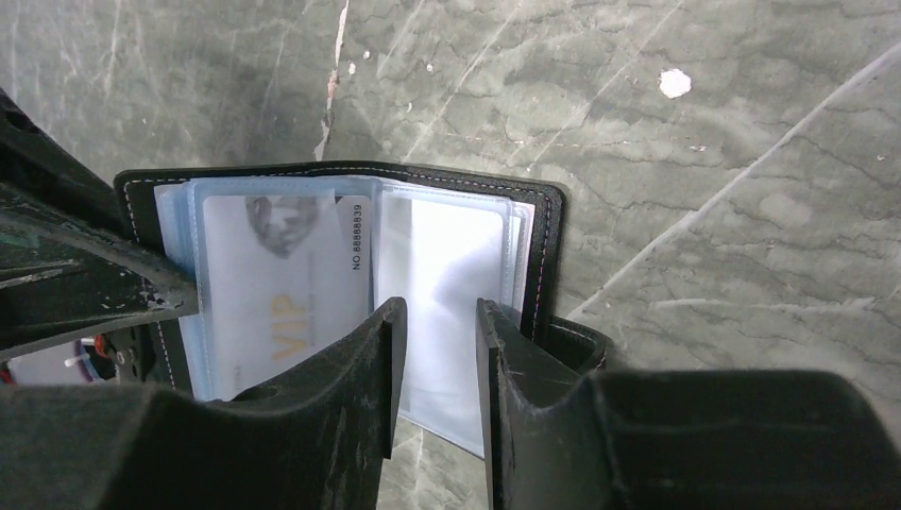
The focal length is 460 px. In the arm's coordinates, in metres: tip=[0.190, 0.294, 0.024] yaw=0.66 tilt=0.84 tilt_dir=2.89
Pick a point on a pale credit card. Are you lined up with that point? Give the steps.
Pale credit card: at (286, 294)
Going straight down, the gripper lands at: (463, 299)
Gap right in the image ≈ -0.056 m
Gap up in the image ≈ 0.000 m
Image right, in the arm's axes = (cos(yaw), sin(yaw)) = (cos(0.66), sin(0.66)) = (0.790, 0.613)
Image up, in the arm's axes = (-sin(yaw), cos(yaw)) = (-0.613, 0.790)
Move = gap right × image right + gap up × image up = -0.056 × (0.790, 0.613) + 0.000 × (-0.613, 0.790) = (-0.044, -0.034) m
Goal = tip + move = (0.190, 0.294) + (-0.044, -0.034) = (0.146, 0.260) m
Distance to move = √((-0.044)² + (-0.034)²) = 0.056 m
Lined up (within 0.02 m)? 0.056 ≥ 0.02, so no
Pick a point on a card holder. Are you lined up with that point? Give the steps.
Card holder: at (555, 334)
Going straight down, the gripper lands at: (463, 299)
Gap right in the image ≈ 0.032 m
Gap up in the image ≈ -0.006 m
Image right, in the arm's axes = (cos(yaw), sin(yaw)) = (cos(0.66), sin(0.66)) = (0.790, 0.613)
Image up, in the arm's axes = (-sin(yaw), cos(yaw)) = (-0.613, 0.790)
Move = gap right × image right + gap up × image up = 0.032 × (0.790, 0.613) + (-0.006) × (-0.613, 0.790) = (0.029, 0.015) m
Goal = tip + move = (0.190, 0.294) + (0.029, 0.015) = (0.219, 0.309) m
Distance to move = √(0.029² + 0.015²) = 0.033 m
Lined up (within 0.02 m)? 0.033 ≥ 0.02, so no
